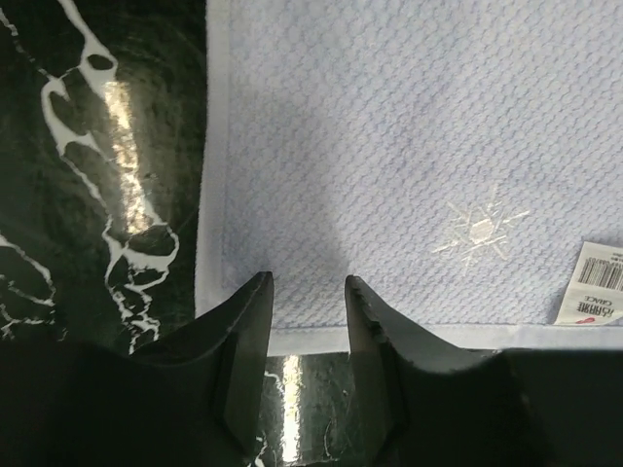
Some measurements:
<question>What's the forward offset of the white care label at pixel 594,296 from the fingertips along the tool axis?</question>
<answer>Looking down the gripper's axis, the fingertips are behind the white care label at pixel 594,296 by 0.6 inches.</answer>
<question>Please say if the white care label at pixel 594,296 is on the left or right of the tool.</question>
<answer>To reach the white care label at pixel 594,296, the hand has to go right.</answer>
